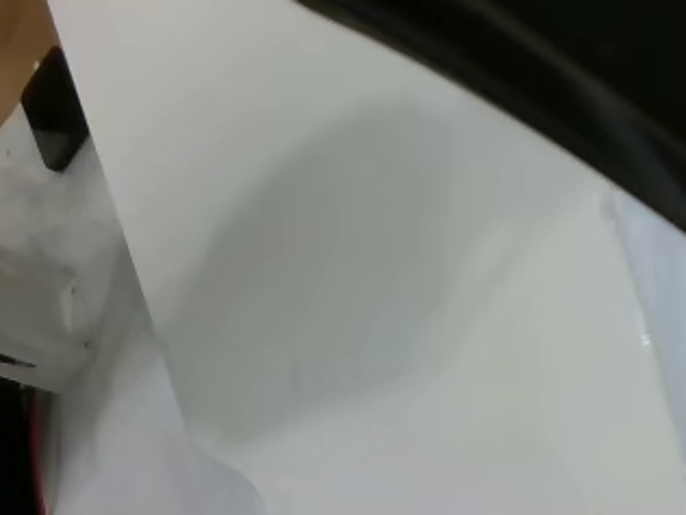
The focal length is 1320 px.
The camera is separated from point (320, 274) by 500 millimeters.
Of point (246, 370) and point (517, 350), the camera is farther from point (246, 370).
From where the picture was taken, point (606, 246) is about 401 millimeters away.
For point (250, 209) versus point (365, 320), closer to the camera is point (365, 320).
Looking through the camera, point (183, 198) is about 586 millimeters away.
